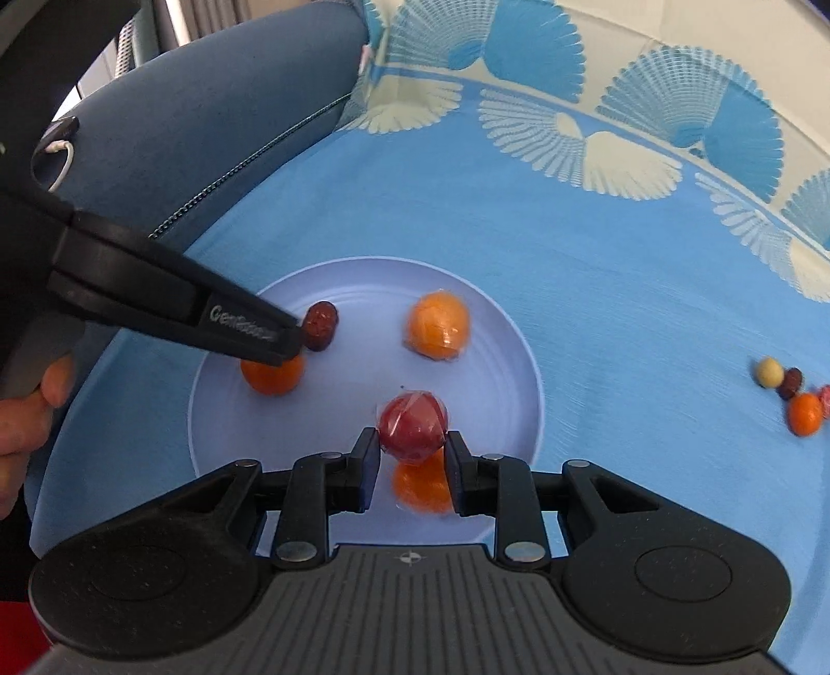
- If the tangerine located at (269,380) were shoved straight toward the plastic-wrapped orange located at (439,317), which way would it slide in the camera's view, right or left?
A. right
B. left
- A
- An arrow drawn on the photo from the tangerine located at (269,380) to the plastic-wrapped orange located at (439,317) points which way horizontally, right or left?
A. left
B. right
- B
